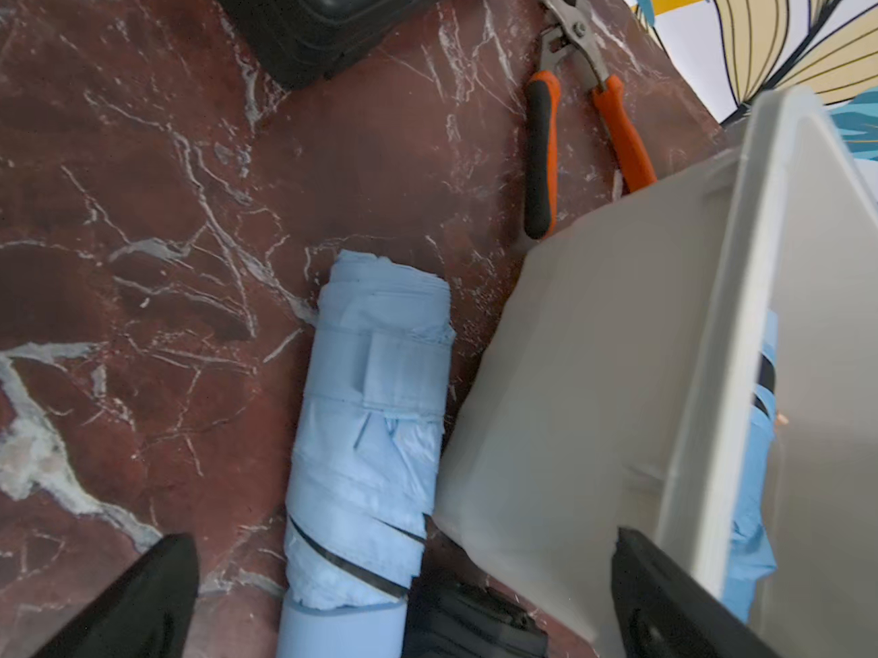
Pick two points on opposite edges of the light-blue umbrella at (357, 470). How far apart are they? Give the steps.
True span ≈ 6.3 cm
Endpoints: (291, 461), (437, 482)
Apparent span = √((437 − 291)² + (482 − 461)²) = 148 px
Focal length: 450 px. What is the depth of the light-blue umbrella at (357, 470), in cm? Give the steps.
Depth = focal length × true span ÷ apparent span = 450 × 6.3 ÷ 148 = 19.2 cm
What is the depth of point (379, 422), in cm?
18.3
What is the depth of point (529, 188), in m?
0.29
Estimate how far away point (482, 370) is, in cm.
24.6
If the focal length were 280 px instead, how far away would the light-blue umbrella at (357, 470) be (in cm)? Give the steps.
Depth = focal length × true span ÷ apparent span = 280 × 6.3 ÷ 148 = 11.9 cm
